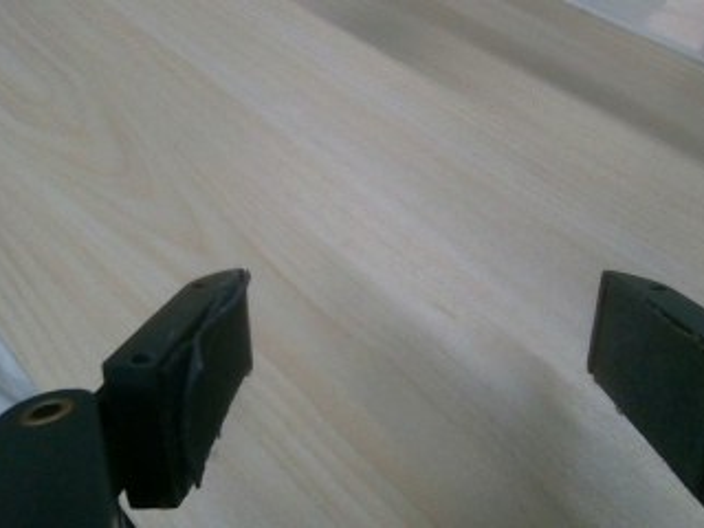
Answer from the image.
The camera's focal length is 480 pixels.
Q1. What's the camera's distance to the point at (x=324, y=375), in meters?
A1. Approximately 0.130 m.

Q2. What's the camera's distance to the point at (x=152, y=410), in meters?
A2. Approximately 0.065 m.

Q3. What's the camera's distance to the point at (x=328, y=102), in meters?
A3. Approximately 0.169 m.

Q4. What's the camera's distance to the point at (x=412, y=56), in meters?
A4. Approximately 0.172 m.

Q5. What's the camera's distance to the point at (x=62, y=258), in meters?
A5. Approximately 0.160 m.

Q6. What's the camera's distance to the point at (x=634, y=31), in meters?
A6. Approximately 0.160 m.

